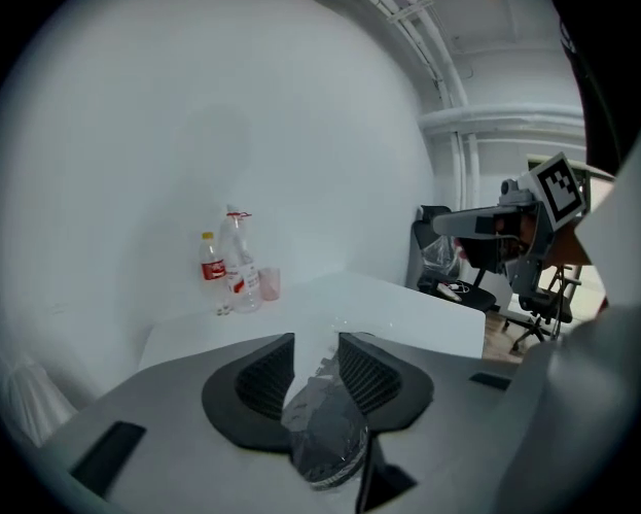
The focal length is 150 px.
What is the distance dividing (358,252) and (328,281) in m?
0.281

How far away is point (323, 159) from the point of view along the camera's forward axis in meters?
0.563

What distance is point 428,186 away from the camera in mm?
1482

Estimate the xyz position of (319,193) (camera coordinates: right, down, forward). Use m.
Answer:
(-0.004, -0.251, 0.584)

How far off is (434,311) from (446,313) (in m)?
0.034

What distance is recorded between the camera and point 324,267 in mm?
682

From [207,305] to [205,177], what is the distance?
371 millimetres

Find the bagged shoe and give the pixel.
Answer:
[323, 444]

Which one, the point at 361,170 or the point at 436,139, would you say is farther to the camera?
the point at 436,139

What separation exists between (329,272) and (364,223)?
33.5cm

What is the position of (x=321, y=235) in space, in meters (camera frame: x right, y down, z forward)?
(0.004, -0.089, 0.633)

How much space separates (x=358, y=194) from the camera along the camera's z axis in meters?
0.733

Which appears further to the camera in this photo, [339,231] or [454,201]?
[454,201]

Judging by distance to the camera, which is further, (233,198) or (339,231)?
(339,231)

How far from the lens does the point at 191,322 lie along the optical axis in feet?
1.135

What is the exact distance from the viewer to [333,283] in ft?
2.015

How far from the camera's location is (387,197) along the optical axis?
2.996 ft

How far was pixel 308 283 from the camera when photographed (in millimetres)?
616
